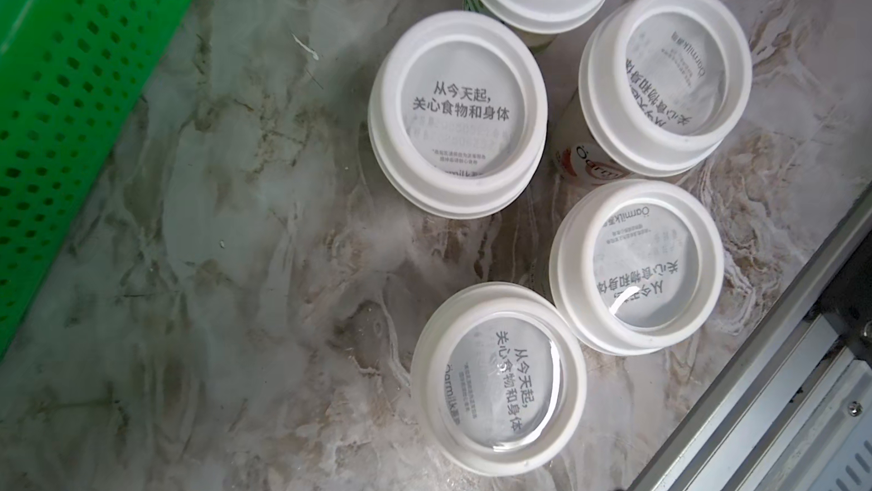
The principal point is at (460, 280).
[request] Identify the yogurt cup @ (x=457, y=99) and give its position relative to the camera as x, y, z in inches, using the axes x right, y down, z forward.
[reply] (0.0, -2.9, 5.9)
